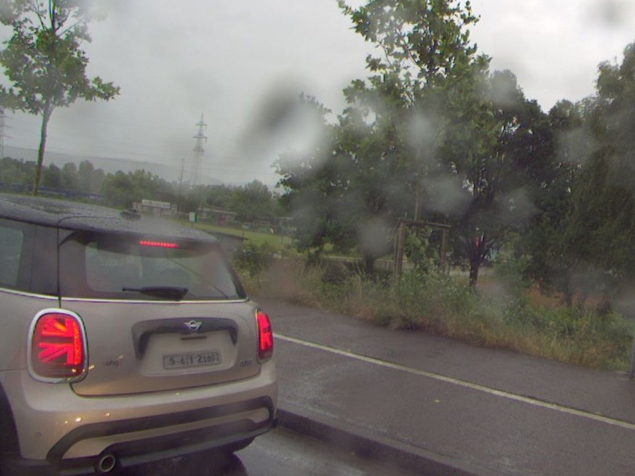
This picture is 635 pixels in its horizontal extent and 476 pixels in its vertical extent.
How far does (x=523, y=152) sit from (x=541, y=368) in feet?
106

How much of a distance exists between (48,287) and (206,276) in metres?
0.82

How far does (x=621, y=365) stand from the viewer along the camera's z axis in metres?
8.25

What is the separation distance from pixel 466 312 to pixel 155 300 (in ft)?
21.2

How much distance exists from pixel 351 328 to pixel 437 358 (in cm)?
180

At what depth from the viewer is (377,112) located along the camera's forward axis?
10768 mm

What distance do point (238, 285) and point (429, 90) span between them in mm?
7695

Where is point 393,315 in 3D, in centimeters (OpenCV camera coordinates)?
(106, 103, 960)

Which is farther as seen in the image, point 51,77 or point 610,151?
point 610,151

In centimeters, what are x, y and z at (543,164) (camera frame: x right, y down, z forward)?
(1276, -402, 3792)

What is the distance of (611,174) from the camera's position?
29.6m

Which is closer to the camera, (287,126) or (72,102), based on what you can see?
(72,102)

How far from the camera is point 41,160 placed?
18.9 metres

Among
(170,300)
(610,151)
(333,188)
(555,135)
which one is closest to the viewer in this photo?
(170,300)

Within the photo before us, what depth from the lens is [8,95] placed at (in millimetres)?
19579

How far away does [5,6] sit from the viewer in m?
18.4

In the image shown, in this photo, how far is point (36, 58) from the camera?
62.4 feet

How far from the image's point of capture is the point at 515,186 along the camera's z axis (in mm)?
39961

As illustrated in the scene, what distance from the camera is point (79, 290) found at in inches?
142

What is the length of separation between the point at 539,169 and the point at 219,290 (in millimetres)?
36677

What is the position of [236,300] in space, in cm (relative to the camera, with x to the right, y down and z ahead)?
(-45, 35, 417)

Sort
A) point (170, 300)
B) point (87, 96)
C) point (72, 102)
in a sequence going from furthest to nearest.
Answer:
point (72, 102) → point (87, 96) → point (170, 300)

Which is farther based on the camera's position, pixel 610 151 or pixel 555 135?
pixel 555 135
